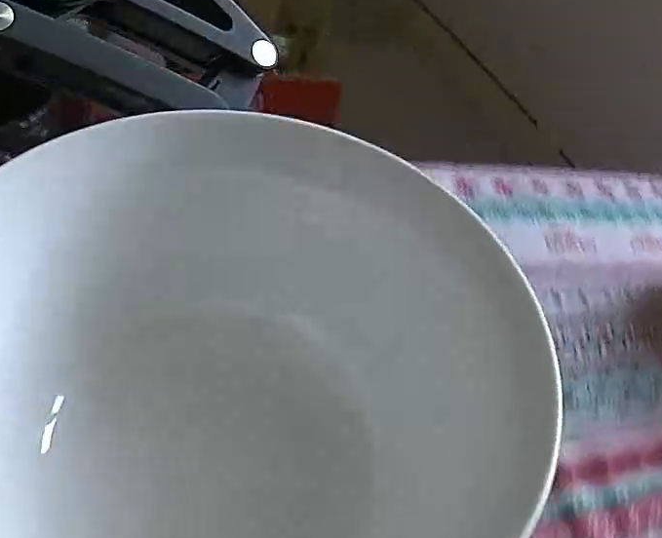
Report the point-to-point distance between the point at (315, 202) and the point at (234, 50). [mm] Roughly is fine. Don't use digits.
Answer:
fifty-nine millimetres
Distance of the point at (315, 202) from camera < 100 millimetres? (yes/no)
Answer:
no
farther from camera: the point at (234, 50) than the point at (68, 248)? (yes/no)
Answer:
yes
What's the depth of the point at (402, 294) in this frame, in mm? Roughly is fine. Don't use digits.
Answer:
one hundred thirty-six millimetres
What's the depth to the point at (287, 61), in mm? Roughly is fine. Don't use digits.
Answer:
one thousand two hundred sixty-five millimetres
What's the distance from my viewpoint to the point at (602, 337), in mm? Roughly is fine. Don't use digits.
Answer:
three hundred sixty-five millimetres
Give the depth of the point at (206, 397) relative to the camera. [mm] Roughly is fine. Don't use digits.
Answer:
one hundred thirty-six millimetres
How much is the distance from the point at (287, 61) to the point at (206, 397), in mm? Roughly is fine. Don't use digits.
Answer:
one thousand one hundred ninety-seven millimetres
